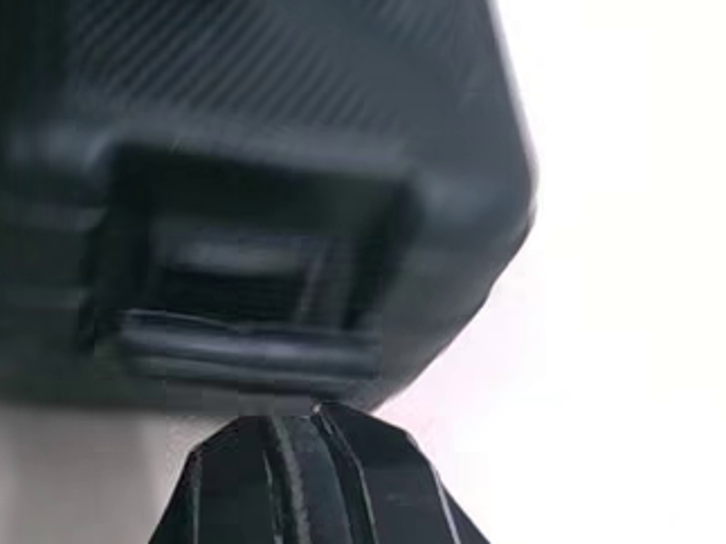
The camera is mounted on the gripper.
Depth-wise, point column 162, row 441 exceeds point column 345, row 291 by 2.6 centimetres.
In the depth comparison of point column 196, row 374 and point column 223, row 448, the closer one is point column 223, row 448.
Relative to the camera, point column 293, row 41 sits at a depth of 9.8 centimetres.
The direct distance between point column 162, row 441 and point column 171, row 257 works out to 4.3 centimetres.
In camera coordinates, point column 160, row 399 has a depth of 11.4 centimetres.
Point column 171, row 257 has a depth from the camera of 9.6 centimetres.
